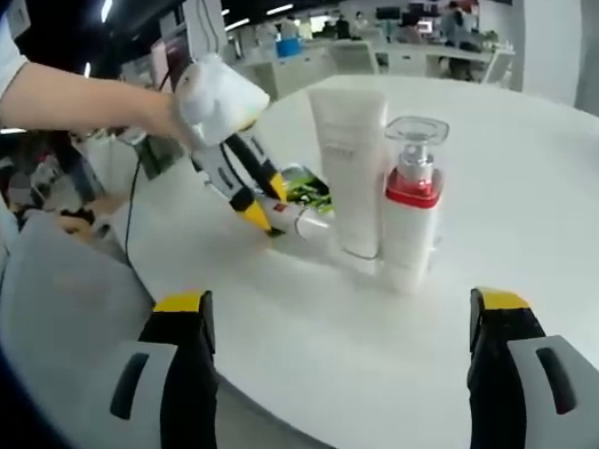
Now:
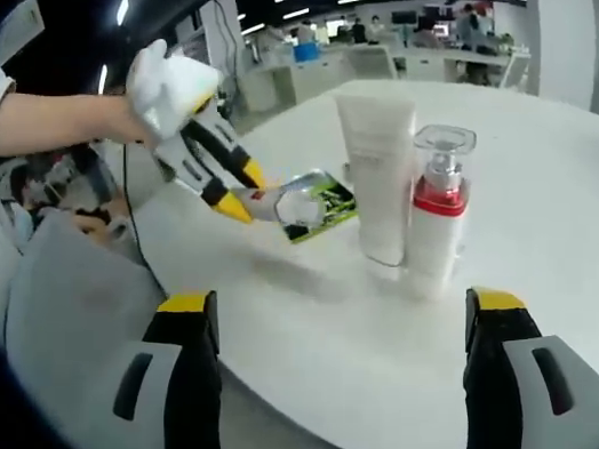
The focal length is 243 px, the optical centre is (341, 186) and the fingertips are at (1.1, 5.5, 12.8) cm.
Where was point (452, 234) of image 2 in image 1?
[426, 226]
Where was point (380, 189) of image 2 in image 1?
[353, 181]
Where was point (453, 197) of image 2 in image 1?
[426, 188]
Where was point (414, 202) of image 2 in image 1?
[387, 194]
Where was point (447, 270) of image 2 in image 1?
[423, 263]
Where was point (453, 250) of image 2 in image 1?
[428, 243]
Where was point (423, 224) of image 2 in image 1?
[397, 216]
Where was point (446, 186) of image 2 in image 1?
[418, 177]
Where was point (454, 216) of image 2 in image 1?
[427, 208]
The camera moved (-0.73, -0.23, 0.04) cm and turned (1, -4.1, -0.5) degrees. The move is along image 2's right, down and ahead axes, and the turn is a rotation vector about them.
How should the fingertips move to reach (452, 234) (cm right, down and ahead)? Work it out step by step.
Same point in image 1: (426, 226)
Lens distortion: small
With the camera's turn undone = (426, 226) rotated by (-1, 4.1, 0.5) degrees = (446, 232)
Parallax in x = 446 − 452 = -6 px, too small to triangulate
Depth ≈ 15.8 cm
Right of the camera ≈ 7.9 cm
Down from the camera ≈ 3.4 cm
From the fingertips = (right, down, depth) − fingertips = (7.9, 3.4, 15.8) − (1.1, 5.5, 12.8) = (6.8, -2.1, 3.0) cm
Between the fingers? no
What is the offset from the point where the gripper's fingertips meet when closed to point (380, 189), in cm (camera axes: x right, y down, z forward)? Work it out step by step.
Same point in image 1: (353, 181)
Lens distortion: small
With the camera's turn undone = (353, 181) rotated by (-1, 4.1, 0.5) degrees = (371, 185)
Parallax in x = 371 − 380 = -9 px, too small to triangulate
Depth ≈ 18.1 cm
Right of the camera = (x − centre x) × depth / focal length = (380 − 341) × 18.1 / 243 = 2.9 cm
Down from the camera = (y − centre y) × depth / focal length = (189 − 186) × 18.1 / 243 = 0.2 cm
From the fingertips = (right, down, depth) − fingertips = (2.9, 0.2, 18.1) − (1.1, 5.5, 12.8) = (1.8, -5.3, 5.3) cm
Between the fingers? no
